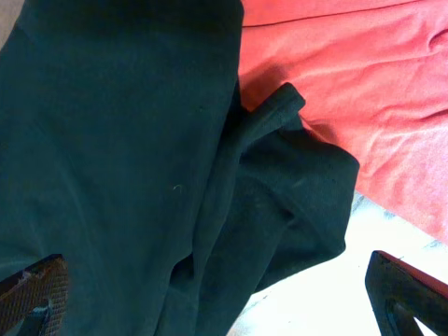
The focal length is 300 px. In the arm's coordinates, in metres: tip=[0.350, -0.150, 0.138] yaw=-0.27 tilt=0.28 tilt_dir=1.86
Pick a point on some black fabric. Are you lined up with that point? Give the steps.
Black fabric: at (229, 201)
Going straight down, the gripper lands at: (242, 182)
Offset right in the picture ≈ -0.010 m
Offset up in the picture ≈ -0.013 m
Picture right, in the arm's axes = (cos(yaw), sin(yaw)) = (cos(-0.27), sin(-0.27)) = (0.964, -0.267)
Picture up, in the arm's axes = (-sin(yaw), cos(yaw)) = (0.267, 0.964)
Move = offset right * picture right + offset up * picture up = -0.010 * (0.964, -0.267) + (-0.013) * (0.267, 0.964) = (-0.013, -0.010) m
New position = tip + move = (0.350, -0.150) + (-0.013, -0.010) = (0.337, -0.160) m
Distance to move = sqrt((-0.013)^2 + (-0.010)^2) = 0.016 m
Lined up (within 0.02 m)? 0.016 < 0.02, so yes
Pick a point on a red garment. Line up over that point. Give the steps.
Red garment: at (399, 68)
Going straight down, the gripper lands at: (242, 182)
Offset right in the picture ≈ 0.101 m
Offset up in the picture ≈ 0.081 m
Picture right, in the arm's axes = (cos(yaw), sin(yaw)) = (cos(-0.27), sin(-0.27)) = (0.964, -0.267)
Picture up, in the arm's axes = (-sin(yaw), cos(yaw)) = (0.267, 0.964)
Move = offset right * picture right + offset up * picture up = 0.101 * (0.964, -0.267) + 0.081 * (0.267, 0.964) = (0.119, 0.051) m
New position = tip + move = (0.350, -0.150) + (0.119, 0.051) = (0.469, -0.099) m
Distance to move = sqrt(0.119^2 + 0.051^2) = 0.129 m
Lined up before moving (within 0.02 m)? 0.129 >= 0.02, so no
